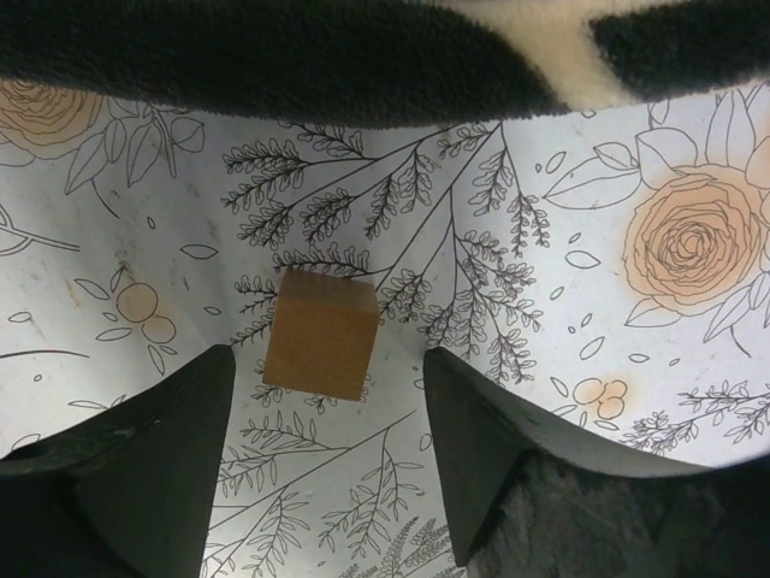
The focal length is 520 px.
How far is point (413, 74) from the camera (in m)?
0.085
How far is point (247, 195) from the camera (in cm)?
14.0
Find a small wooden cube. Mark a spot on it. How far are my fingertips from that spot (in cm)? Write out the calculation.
Where the fingertips would meet: at (328, 359), depth ≈ 14.9 cm
Small wooden cube: at (324, 330), depth ≈ 12.5 cm
Ahead = object depth - fingertip depth = 12.5 - 14.9 = -2.4 cm
Right of the fingertips ≈ -0.1 cm
Down from the fingertips ≈ -1.0 cm
Total distance = √(ahead² + right² + down²) = √((-2.4)² + (-0.1)² + (-1.0)²) = 2.6 cm
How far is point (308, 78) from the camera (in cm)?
9.1
